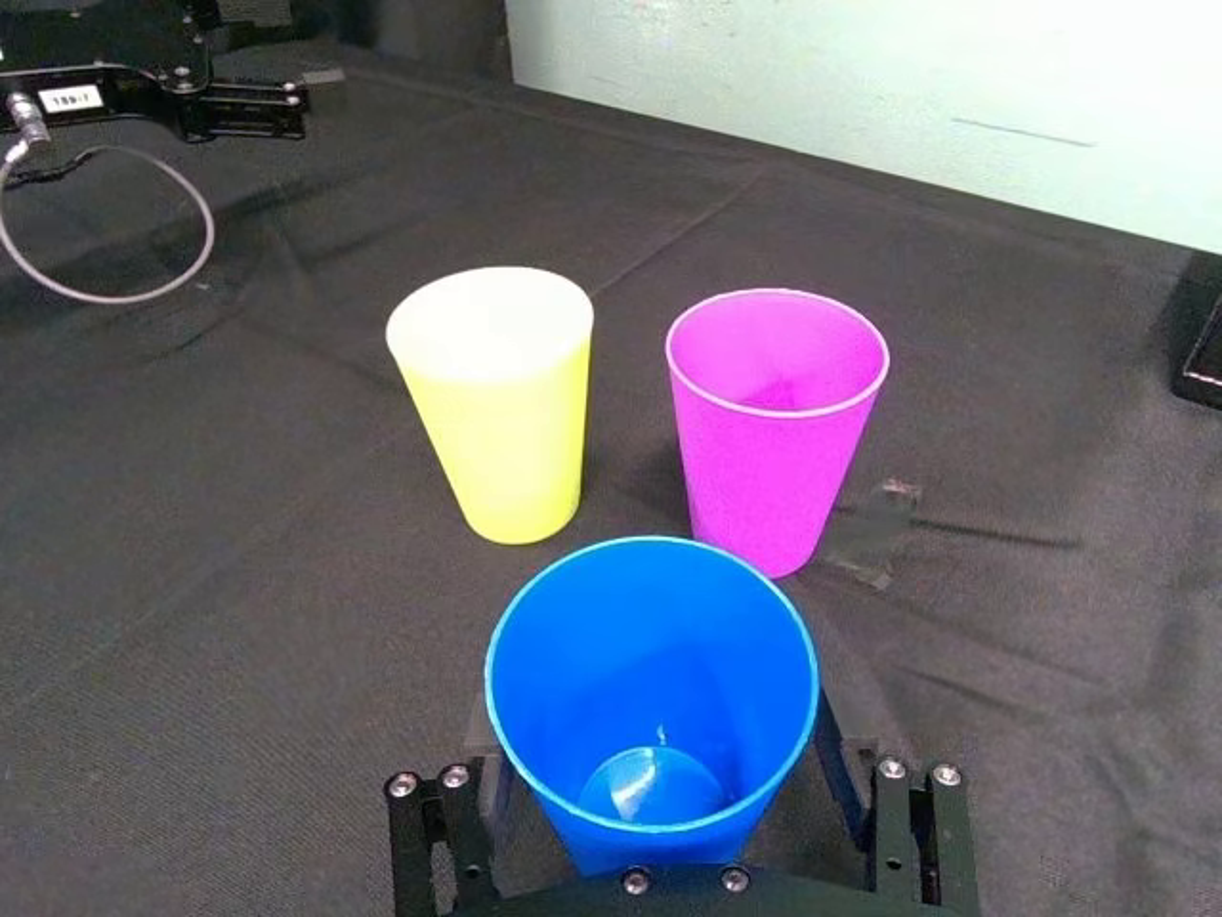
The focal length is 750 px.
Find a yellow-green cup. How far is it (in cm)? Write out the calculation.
Pixel: (489, 342)
Edge pixels: (466, 271), (573, 512)
Apparent size = sqrt((573 - 466)^2 + (512 - 271)^2) = 264 px
Physical size ≈ 9.2 cm
Depth = focal length * physical size / apparent size = 750 * 9.2 / 264 = 26.1 cm
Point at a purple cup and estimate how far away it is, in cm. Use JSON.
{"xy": [778, 371], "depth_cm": 25.6}
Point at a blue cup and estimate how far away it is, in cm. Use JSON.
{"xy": [652, 673], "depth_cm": 18.5}
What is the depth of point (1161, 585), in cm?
25.4
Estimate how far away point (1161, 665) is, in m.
0.232
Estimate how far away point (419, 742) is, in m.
0.222
